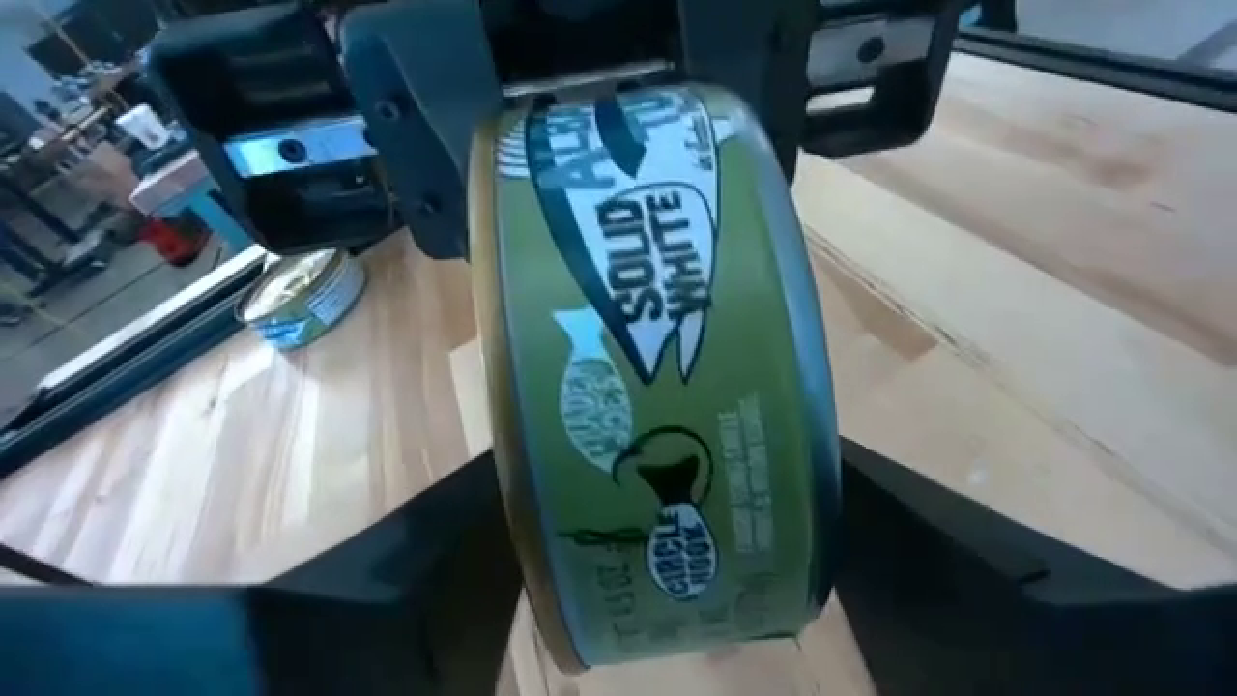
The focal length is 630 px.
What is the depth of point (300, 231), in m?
0.163
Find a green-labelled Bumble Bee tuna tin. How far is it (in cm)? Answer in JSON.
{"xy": [646, 289], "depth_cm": 7.3}
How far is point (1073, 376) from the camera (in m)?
0.185
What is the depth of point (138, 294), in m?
3.415
